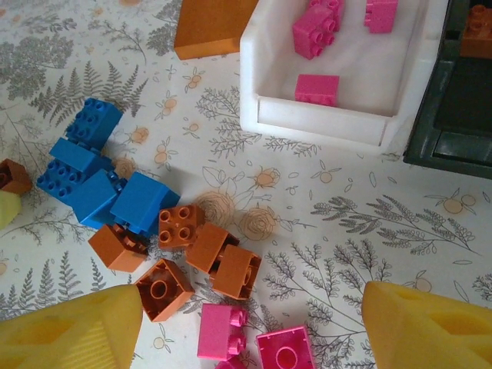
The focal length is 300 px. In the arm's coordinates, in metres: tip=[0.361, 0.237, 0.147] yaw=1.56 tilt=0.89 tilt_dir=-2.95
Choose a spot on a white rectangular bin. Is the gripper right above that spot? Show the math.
White rectangular bin: pixel (323, 127)
Going straight down, the gripper lands at: (295, 310)
Gap right in the picture ≈ 0.034 m
Gap up in the picture ≈ 0.118 m
Picture right, in the arm's axes = (cos(yaw), sin(yaw)) = (cos(1.56), sin(1.56)) = (0.011, 1.000)
Picture up, in the arm's axes = (-sin(yaw), cos(yaw)) = (-1.000, 0.011)
Move = gap right × picture right + gap up × picture up = 0.034 × (0.011, 1.000) + 0.118 × (-1.000, 0.011) = (-0.118, 0.035) m
New position = tip + move = (0.361, 0.237) + (-0.118, 0.035) = (0.243, 0.272) m
Length of the move = √((-0.118)² + 0.035²) = 0.123 m
Lined up (within 0.02 m)? 0.123 ≥ 0.02, so no
